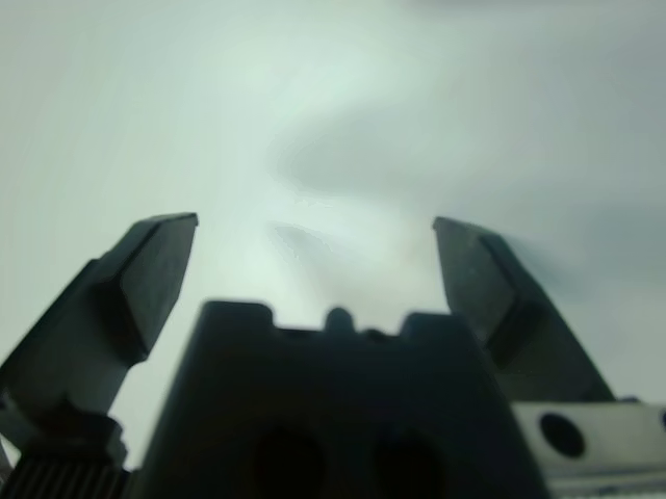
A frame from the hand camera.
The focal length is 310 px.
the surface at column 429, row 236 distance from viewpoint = 110 millimeters
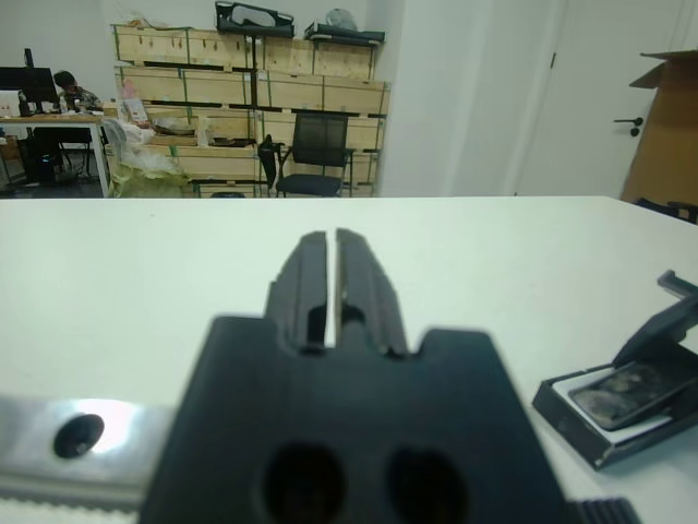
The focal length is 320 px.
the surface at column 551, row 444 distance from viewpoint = 183 millimeters
